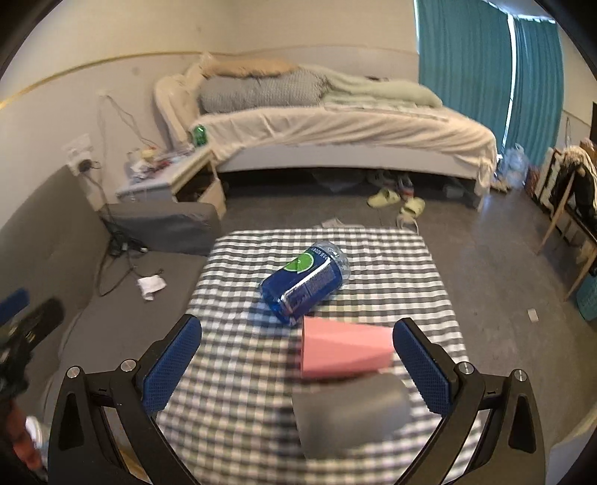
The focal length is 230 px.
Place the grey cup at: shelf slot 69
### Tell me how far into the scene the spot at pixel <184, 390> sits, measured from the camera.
21.9 cm

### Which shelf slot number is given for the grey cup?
The grey cup should go in shelf slot 69.

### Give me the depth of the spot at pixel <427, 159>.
111.7 cm

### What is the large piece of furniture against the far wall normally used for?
It is a bed, used for sleeping and resting.

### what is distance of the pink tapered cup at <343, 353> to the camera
20.2 cm

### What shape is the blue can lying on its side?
A cylinder

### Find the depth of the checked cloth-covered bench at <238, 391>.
22.2 cm

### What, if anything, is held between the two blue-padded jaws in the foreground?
The jaws are open and not holding anything.

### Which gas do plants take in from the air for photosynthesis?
Carbon dioxide

